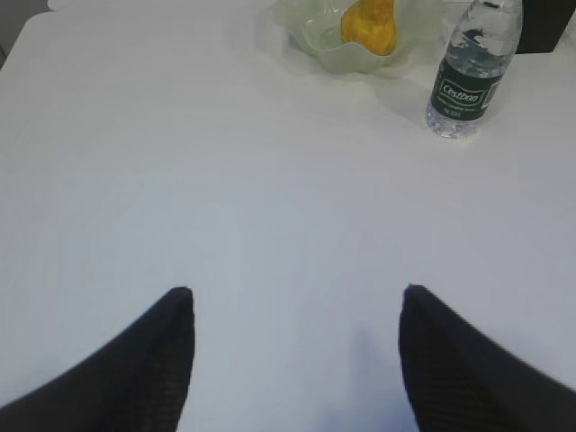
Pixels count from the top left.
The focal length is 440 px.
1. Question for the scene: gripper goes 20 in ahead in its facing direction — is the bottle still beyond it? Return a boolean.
false
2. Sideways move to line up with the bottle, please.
right 6.6 in
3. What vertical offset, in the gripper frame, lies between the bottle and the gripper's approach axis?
up 1.4 in
